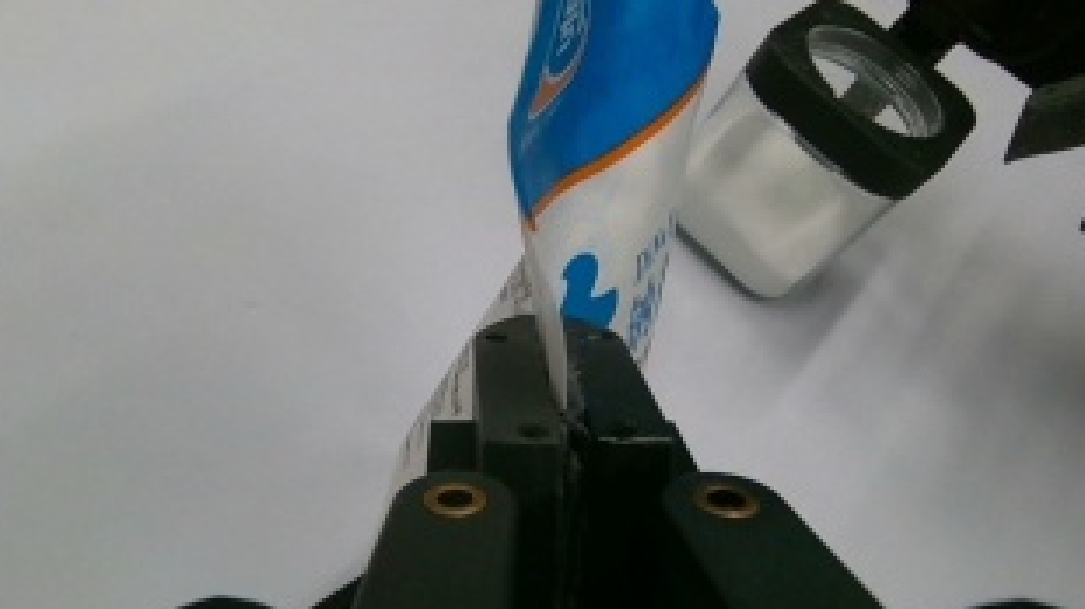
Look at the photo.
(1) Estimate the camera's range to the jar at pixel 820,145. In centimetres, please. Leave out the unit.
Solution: 25.2
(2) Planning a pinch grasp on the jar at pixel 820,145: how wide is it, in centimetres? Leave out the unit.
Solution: 6.9
